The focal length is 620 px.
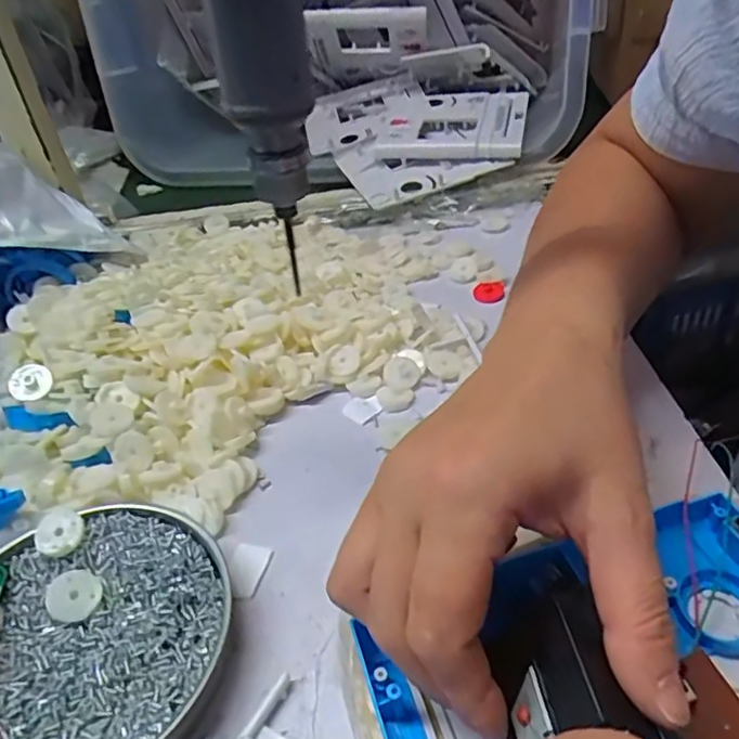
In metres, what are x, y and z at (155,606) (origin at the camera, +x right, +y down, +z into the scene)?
(-0.099, 0.110, 0.288)

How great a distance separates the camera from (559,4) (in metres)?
0.640

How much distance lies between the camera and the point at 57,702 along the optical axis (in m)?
0.259

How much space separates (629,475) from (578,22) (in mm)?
491

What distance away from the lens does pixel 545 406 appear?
194 millimetres

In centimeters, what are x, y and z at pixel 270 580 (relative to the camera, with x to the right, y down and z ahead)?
(-4.8, 10.2, 30.0)

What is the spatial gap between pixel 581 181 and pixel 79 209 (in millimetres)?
380

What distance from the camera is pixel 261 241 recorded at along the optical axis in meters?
0.543

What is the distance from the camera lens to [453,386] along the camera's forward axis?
39.9cm

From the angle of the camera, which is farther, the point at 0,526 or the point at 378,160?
the point at 378,160

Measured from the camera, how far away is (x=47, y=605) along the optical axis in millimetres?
284

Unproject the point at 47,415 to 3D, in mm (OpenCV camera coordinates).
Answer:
(-187, 27, 361)

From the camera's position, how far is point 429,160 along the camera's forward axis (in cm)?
60.7

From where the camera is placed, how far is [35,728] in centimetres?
25.2

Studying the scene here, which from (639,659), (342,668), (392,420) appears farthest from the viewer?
(392,420)

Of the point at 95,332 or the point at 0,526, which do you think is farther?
the point at 95,332

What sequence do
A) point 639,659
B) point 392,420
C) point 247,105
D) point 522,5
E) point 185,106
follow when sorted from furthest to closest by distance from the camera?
point 185,106, point 522,5, point 392,420, point 247,105, point 639,659

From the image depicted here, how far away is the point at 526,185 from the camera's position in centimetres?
58.9

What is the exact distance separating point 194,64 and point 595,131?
665mm

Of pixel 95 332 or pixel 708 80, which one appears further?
pixel 95 332

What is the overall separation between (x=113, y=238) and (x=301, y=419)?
22.0 centimetres

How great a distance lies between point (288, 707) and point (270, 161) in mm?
217

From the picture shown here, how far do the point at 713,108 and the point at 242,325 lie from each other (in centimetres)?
29.4
